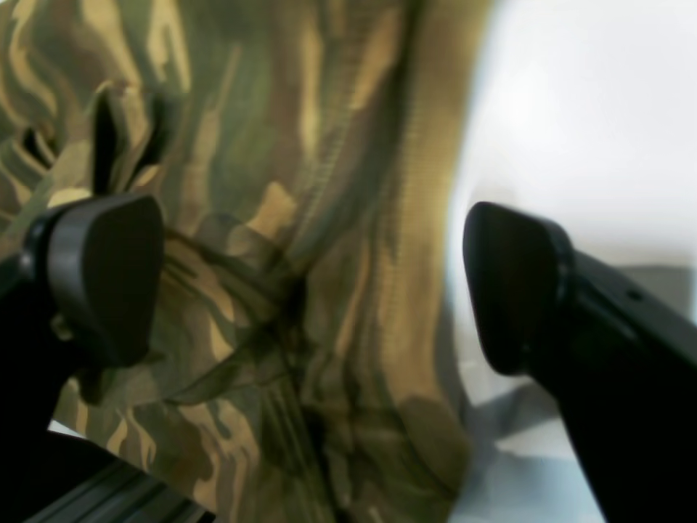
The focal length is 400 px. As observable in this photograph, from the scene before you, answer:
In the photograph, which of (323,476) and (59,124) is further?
(59,124)

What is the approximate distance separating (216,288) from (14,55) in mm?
158

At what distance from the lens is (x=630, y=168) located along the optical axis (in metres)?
0.116

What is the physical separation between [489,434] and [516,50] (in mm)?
116

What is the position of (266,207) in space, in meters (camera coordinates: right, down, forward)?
(-0.029, -0.019, 0.137)

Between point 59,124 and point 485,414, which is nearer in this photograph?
point 485,414

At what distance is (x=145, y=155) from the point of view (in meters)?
0.153

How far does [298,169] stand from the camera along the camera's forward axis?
131mm

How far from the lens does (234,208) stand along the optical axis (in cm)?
13.9

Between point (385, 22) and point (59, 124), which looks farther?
point (59, 124)

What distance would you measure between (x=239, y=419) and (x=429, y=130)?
0.108 meters

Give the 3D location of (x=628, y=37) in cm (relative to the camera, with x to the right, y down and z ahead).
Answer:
(7.2, -5.8, 11.0)

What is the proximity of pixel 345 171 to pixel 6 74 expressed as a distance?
0.583 ft

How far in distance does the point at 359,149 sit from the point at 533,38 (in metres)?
0.056

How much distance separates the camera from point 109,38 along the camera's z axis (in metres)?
0.150

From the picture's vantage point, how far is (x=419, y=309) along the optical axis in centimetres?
11.2

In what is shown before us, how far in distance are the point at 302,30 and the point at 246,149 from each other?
0.042 m

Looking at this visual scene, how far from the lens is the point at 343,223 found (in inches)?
5.22

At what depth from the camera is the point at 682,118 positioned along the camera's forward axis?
0.110 m

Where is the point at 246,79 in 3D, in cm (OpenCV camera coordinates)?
(-3.6, -6.3, 13.5)

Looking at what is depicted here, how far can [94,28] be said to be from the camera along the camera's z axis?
0.494 feet
